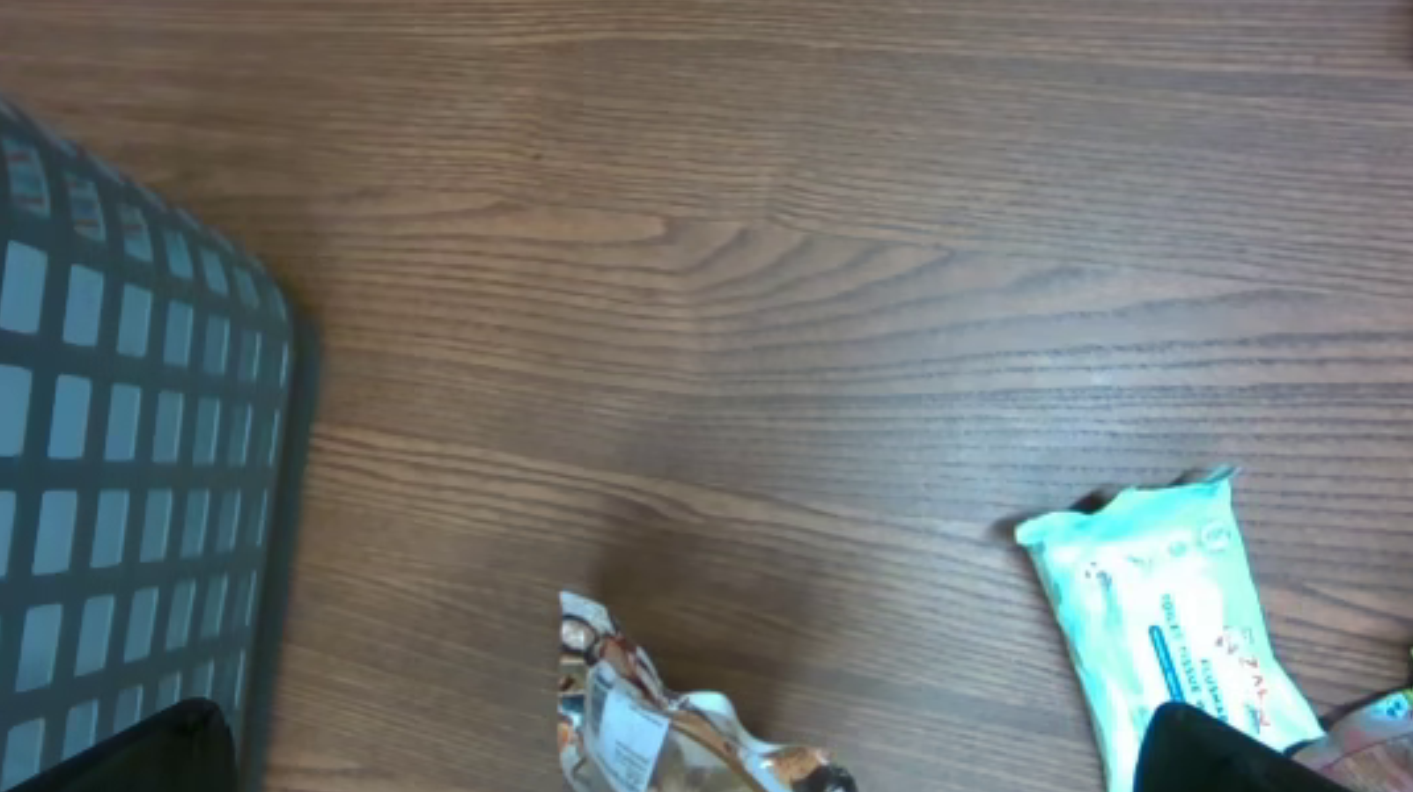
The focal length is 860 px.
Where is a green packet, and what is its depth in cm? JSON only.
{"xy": [1139, 563], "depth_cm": 32.5}
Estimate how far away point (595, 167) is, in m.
0.41
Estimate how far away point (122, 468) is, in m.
0.28
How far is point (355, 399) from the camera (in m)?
0.43
